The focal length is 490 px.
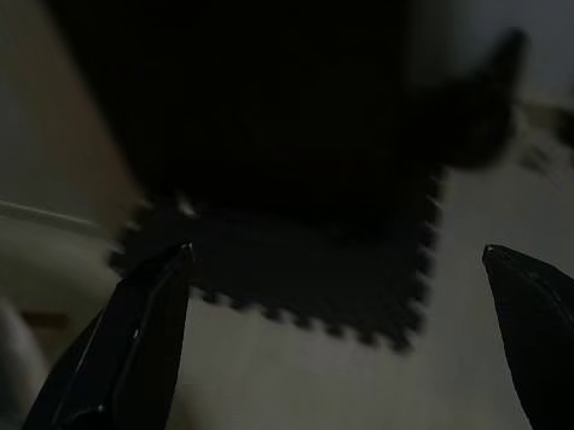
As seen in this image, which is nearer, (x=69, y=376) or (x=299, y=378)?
(x=69, y=376)

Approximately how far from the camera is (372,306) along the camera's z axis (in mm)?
830

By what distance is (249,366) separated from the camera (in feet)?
2.67

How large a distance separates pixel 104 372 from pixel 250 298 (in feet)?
2.60

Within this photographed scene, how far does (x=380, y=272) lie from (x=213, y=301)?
297mm

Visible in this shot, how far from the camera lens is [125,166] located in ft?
2.95

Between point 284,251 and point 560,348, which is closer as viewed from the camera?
point 560,348

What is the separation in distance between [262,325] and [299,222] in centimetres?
19.6

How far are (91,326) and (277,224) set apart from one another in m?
0.83

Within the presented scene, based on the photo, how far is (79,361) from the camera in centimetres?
7.5

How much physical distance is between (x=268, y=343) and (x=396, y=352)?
214 millimetres

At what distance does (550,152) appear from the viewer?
3.299 feet

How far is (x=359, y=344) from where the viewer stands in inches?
32.26

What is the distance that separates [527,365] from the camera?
0.09 metres

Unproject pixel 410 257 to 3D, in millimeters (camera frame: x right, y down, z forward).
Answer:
(220, 77, 875)

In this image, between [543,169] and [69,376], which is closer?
[69,376]

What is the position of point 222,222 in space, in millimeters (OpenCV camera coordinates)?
(-122, 15, 925)

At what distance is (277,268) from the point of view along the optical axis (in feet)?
2.86

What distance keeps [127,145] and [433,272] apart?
23.19 inches

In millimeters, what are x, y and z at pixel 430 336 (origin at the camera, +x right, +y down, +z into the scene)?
(240, 204, 820)

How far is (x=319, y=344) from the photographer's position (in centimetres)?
82.6
